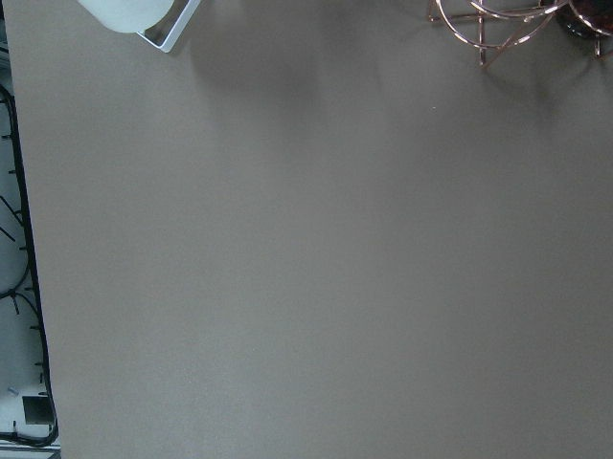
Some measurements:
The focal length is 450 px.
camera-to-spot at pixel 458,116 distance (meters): 0.356
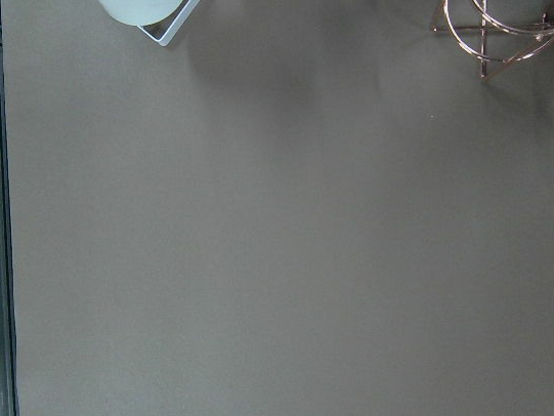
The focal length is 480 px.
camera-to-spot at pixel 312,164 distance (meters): 0.406
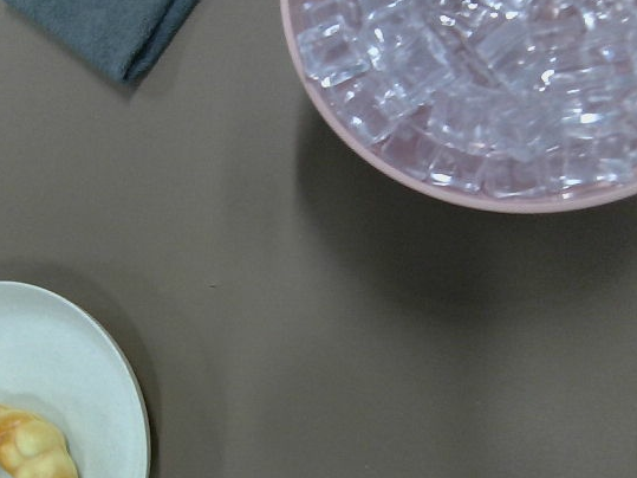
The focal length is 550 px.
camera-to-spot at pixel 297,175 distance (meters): 0.333
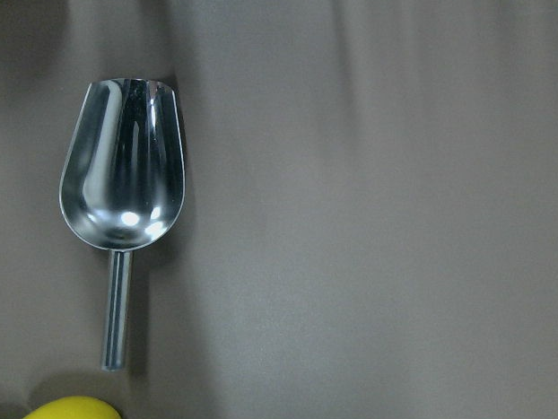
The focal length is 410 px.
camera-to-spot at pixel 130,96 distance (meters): 0.348
